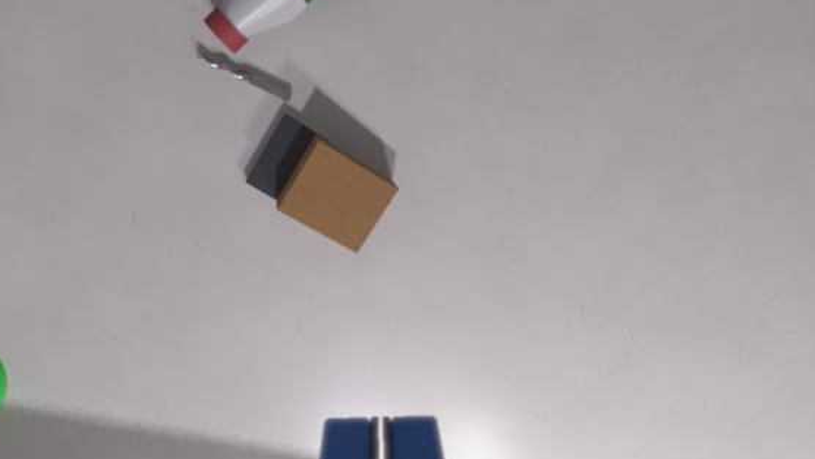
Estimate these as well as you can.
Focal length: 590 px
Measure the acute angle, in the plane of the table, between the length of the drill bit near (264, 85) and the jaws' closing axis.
26°
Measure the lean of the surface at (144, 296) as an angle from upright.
90°
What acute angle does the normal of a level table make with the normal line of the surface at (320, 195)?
8°
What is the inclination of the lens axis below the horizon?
74°
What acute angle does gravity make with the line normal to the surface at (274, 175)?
0°
